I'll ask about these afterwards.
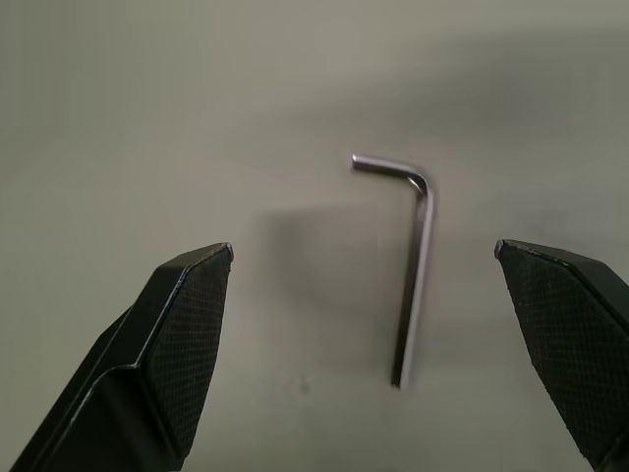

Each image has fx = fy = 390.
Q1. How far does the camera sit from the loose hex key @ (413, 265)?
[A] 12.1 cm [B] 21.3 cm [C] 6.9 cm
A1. A

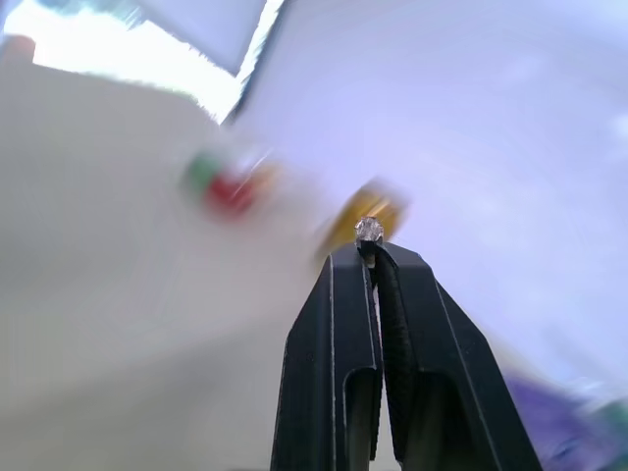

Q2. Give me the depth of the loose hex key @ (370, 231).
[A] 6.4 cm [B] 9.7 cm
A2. B

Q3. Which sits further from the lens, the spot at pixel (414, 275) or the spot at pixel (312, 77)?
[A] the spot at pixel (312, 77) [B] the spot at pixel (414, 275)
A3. A

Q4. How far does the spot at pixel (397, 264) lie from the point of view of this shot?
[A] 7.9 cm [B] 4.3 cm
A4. A

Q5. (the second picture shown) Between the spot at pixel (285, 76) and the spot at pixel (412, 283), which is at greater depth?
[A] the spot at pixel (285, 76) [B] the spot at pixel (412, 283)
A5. A

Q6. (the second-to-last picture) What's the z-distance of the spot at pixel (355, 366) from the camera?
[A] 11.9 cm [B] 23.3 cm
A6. A

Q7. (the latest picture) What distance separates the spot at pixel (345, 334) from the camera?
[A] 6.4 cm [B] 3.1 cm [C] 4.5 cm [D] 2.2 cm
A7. A

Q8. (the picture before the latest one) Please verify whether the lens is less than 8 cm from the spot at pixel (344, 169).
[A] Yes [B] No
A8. B

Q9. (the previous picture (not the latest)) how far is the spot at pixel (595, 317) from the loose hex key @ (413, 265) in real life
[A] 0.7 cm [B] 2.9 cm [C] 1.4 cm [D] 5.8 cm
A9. D

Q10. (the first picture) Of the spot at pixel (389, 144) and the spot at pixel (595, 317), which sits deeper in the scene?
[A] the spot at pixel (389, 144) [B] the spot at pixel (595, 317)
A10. A

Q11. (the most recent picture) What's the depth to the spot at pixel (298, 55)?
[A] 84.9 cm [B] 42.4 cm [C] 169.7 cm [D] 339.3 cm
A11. A

